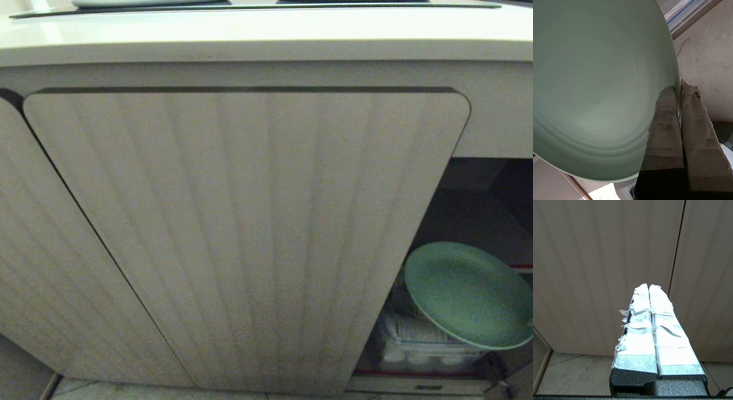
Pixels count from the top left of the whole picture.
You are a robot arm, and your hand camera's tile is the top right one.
Input: If you measured straight from the dish seen at (565,82) to the spot at (727,2) with a ruler, what would you get? [millimeters]
Output: 430 mm
Input: If you measured straight from the spot at (586,58) to the spot at (584,96) with a ruler, what would you get? [millimeters]
Output: 37 mm
Input: If you measured straight from the spot at (546,24) to the spot at (548,157) with a ruler, what would you get? [millimeters]
Output: 118 mm
Input: If you measured straight from the spot at (613,48) to the spot at (548,14) with a ruler, what would you get? [millimeters]
Output: 59 mm
Input: how far away is the dish seen at (565,82) from the camera in this shot
[millimeters]
Output: 195 mm
